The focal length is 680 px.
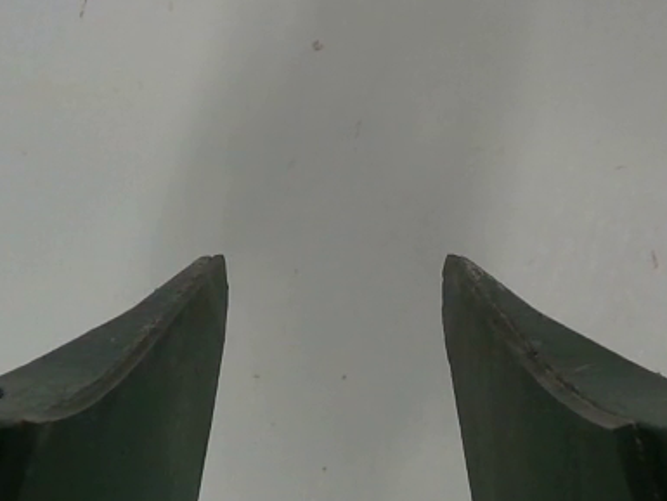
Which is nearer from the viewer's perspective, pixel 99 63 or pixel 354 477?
pixel 354 477

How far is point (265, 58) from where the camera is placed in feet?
0.85

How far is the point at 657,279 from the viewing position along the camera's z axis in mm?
225

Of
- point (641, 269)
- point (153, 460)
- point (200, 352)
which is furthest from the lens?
point (641, 269)

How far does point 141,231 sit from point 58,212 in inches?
1.51

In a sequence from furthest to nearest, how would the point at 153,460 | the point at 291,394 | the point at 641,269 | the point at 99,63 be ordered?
the point at 99,63 > the point at 291,394 > the point at 641,269 > the point at 153,460

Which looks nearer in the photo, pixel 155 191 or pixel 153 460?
pixel 153 460

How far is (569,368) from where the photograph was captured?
3.43 inches

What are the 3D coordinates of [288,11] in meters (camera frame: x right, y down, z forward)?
(-0.018, -0.093, 0.257)

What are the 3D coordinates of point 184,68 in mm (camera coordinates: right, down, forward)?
(-59, -73, 265)

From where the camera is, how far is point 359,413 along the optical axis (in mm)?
244

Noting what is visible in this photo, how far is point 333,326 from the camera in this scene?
0.812 feet

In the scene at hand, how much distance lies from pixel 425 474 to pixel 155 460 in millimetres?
159

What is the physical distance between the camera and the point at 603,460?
6.1cm

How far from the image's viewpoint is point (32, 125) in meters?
0.28

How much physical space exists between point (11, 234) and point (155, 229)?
0.212 feet

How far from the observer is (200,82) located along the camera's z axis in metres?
0.26

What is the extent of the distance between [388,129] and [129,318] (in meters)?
0.16

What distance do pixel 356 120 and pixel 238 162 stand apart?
0.157ft

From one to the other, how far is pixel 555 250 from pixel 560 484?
169 mm

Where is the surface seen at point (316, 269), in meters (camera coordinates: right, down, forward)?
(-0.006, 0.007, 0.250)

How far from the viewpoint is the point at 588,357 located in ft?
0.30

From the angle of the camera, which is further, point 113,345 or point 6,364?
point 6,364
